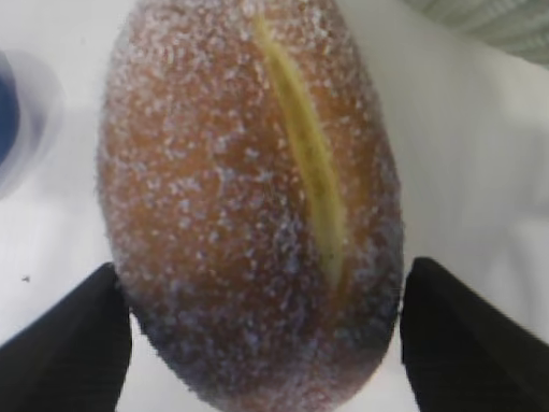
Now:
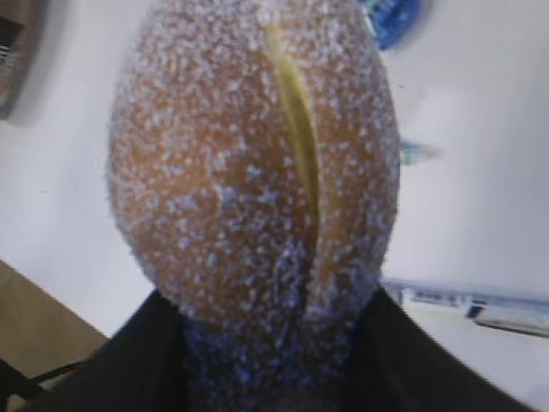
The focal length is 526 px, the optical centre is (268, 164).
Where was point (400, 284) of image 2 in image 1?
out of view
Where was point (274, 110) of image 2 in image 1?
moved
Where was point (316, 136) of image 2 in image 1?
moved
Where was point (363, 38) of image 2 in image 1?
moved
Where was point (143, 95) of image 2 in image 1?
moved
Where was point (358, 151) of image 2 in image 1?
moved
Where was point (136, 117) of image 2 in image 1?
moved
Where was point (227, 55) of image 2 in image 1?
moved
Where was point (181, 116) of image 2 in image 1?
moved
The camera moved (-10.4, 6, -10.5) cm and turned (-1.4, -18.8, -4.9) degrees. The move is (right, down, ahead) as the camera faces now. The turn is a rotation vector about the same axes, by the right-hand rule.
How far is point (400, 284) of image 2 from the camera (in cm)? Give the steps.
Match in image 1: out of view, so can't triangulate
Depth ≈ 29.1 cm
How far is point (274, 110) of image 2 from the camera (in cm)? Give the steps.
Match in image 1: it moved, so can't triangulate
Depth ≈ 8.6 cm
